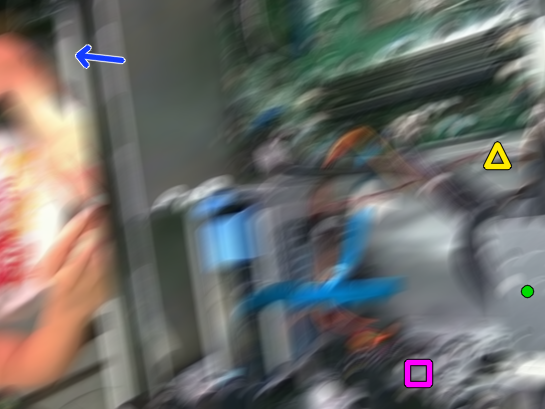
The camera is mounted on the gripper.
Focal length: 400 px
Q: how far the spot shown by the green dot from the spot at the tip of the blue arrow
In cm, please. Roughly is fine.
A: 28 centimetres
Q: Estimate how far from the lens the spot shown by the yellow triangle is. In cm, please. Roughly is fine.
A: 27 centimetres
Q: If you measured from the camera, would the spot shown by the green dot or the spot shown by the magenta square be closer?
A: the spot shown by the green dot
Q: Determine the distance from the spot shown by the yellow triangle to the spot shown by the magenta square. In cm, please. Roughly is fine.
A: 16 centimetres
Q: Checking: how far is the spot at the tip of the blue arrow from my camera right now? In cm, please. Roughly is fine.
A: 25 centimetres
